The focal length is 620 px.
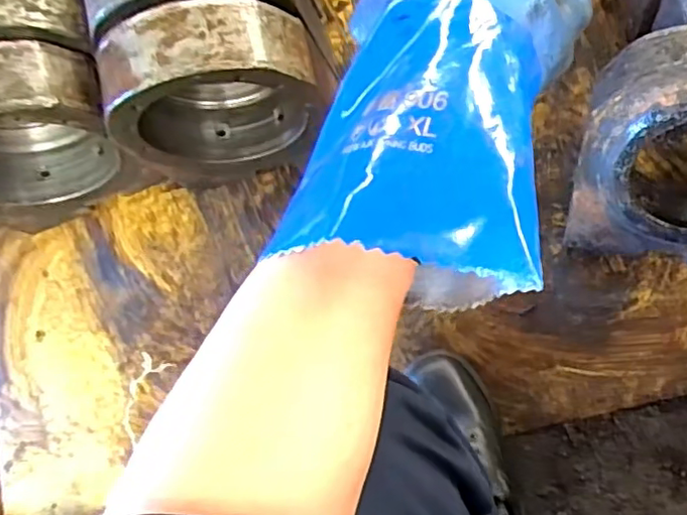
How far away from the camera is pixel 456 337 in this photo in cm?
74.2

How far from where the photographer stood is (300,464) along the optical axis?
9.33 inches

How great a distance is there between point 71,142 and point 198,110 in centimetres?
21.3

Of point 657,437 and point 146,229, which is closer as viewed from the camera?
point 657,437

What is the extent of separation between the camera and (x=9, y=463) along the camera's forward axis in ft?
2.860

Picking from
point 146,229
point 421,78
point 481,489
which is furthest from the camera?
point 146,229

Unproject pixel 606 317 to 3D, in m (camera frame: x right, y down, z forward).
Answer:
(0.317, 0.073, 0.689)

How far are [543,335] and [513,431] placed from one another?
121 millimetres

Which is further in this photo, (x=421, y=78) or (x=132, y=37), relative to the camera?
(x=132, y=37)

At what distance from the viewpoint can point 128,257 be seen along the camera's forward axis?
89.3cm

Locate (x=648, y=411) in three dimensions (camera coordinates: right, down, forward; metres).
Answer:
(0.356, 0.181, 0.657)

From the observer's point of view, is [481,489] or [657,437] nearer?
[481,489]

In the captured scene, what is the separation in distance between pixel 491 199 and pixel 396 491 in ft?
0.550

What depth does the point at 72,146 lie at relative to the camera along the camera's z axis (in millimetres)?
882

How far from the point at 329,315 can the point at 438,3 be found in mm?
137

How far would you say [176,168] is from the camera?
2.629 feet

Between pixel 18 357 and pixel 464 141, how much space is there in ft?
2.692

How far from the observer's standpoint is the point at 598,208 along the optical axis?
2.055 feet

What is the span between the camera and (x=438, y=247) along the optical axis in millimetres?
225

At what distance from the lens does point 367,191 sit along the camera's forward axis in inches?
9.14

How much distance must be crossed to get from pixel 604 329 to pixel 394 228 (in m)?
0.548

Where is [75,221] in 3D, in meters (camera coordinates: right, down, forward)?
(-0.341, -0.045, 0.920)

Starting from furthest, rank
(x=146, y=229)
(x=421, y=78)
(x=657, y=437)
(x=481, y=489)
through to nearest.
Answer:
(x=146, y=229)
(x=657, y=437)
(x=481, y=489)
(x=421, y=78)
